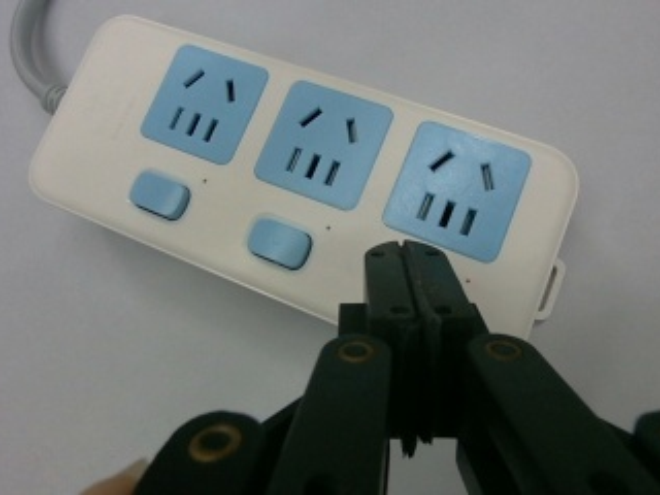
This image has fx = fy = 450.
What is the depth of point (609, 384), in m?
0.141
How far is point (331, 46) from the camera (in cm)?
17.3
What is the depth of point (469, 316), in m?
0.078
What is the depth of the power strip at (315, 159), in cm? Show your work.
Real size: about 6.9 cm
Opposite edges: (272, 296), (340, 82)
Apparent size = sqrt((340 - 272)^2 + (296 - 82)^2) = 225 px
Depth = focal length * real size / apparent size = 450 * 6.9 / 225 = 13.8 cm
